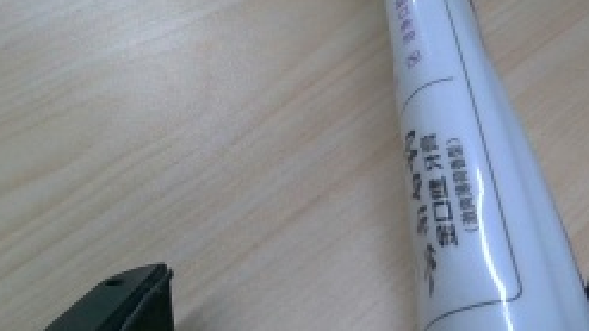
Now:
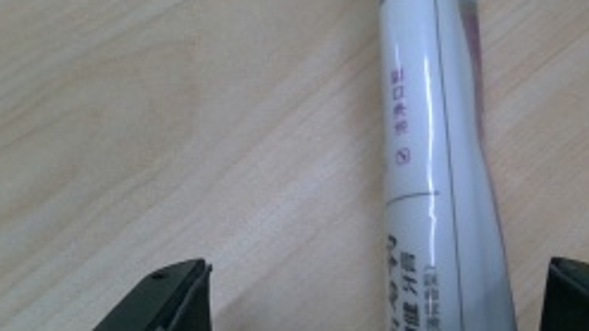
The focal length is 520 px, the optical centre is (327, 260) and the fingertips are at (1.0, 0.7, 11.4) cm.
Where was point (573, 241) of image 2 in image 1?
out of view
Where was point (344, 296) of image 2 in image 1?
[363, 243]
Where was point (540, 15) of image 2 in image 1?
[530, 13]
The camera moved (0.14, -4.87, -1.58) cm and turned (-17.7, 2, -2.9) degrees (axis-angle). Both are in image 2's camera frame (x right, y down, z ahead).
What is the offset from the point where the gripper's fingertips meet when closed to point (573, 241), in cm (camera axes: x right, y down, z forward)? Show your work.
In image 1: out of view, so can't triangulate
Estimated depth ≈ 13.5 cm
Right of the camera = (x - centre x) × depth / focal length = (573 - 327) × 13.5 / 520 = 6.4 cm
Down from the camera = (y - centre y) × depth / focal length = (241 - 260) × 13.5 / 520 = -0.5 cm
Offset = (right, down, depth) - fingertips = (6.4, -0.5, 13.5) - (1.0, 0.7, 11.4) = (5.4, -1.2, 2.1) cm
Between the fingers? no
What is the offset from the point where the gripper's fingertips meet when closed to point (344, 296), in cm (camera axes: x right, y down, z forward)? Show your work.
In image 1: (363, 243)
Lens distortion: small
With the camera's turn undone = (363, 243) rotated by (17.7, -2, 2.9) degrees = (351, 77)
Disparity in y = 77 - 296 = -219 px
Pixels from centre = 77 - 260 = -183 px
Depth = (focal length × move down - pixels from centre × move ahead) / disparity = (520 × (-4.87) - (-183) × (-1.58)) / (-219) = (-2532.4 - 289.14) / (-219) = -2821.54 / (-219) = 12.9 cm
Right of the camera = (x - centre x) × depth / focal length = (344 - 327) × 12.9 / 520 = 0.4 cm
Down from the camera = (y - centre y) × depth / focal length = (296 - 260) × 12.9 / 520 = 0.9 cm
Offset = (right, down, depth) - fingertips = (0.4, 0.9, 12.9) - (1.0, 0.7, 11.4) = (-0.6, 0.2, 1.5) cm
Between the fingers? maybe
